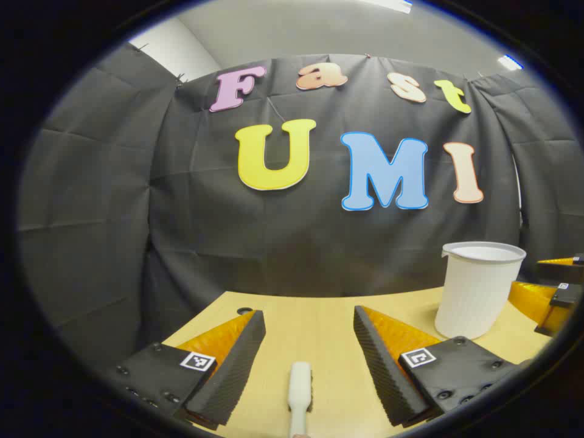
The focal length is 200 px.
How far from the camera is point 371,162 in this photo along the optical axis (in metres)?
0.473

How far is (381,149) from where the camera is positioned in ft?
1.545

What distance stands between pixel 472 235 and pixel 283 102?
2.615 feet

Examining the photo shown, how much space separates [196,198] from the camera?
55.6 cm

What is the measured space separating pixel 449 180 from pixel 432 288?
1.267 feet

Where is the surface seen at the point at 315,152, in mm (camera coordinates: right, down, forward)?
(63, -210, 509)

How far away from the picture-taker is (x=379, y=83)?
47.1cm

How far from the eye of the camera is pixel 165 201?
584 mm

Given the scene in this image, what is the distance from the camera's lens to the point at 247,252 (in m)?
0.531

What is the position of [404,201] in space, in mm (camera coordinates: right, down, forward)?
(301, -57, 460)

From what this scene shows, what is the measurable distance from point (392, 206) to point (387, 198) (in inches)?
1.30

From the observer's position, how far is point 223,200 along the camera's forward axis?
54.0 cm

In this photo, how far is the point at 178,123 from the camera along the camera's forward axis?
22.97 inches

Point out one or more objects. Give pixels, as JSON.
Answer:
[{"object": "small white broom", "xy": [299, 395]}, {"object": "white garbage bin", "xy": [477, 287]}]

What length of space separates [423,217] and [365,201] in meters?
0.189
